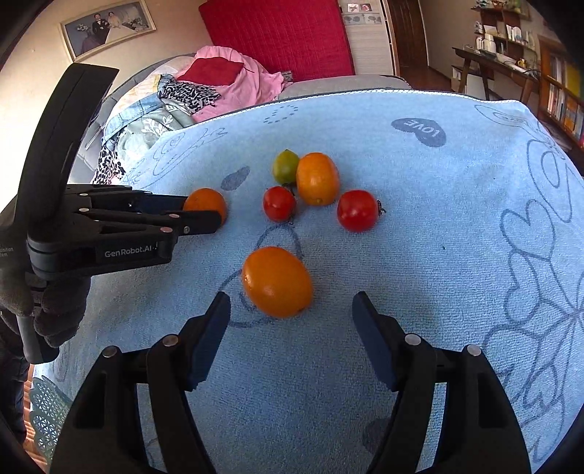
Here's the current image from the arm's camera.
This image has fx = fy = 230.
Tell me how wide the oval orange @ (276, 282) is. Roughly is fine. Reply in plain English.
I'd estimate 34 mm.
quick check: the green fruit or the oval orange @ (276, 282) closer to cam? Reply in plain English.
I'd say the oval orange.
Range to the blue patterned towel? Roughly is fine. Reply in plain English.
About 110 mm.
